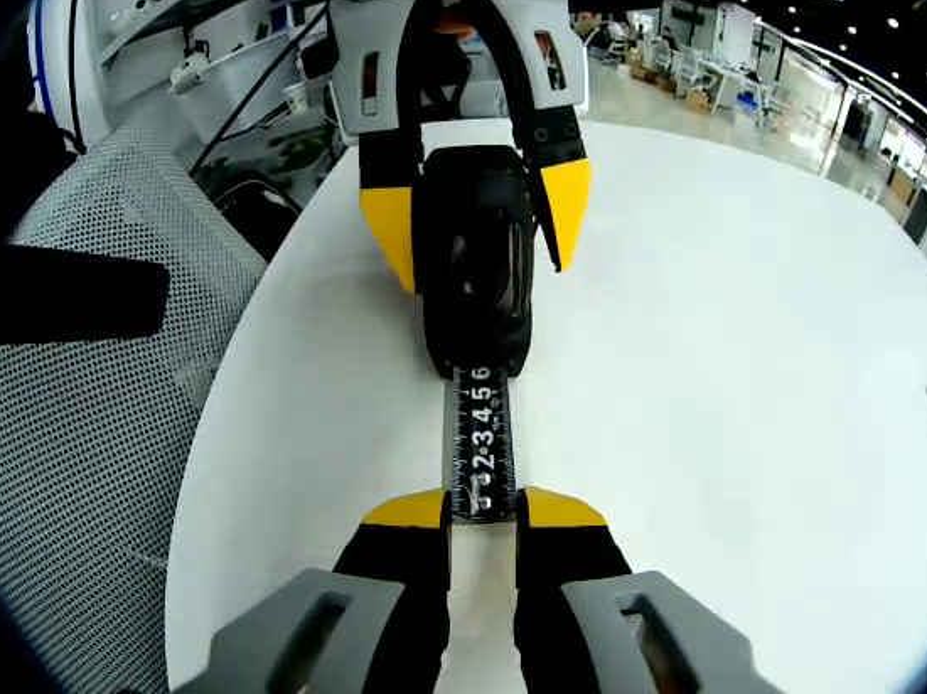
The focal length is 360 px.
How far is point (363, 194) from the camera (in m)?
0.130
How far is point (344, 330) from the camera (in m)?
0.187
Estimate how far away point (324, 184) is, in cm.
31.2
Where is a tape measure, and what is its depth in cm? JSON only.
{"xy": [482, 448], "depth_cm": 12.9}
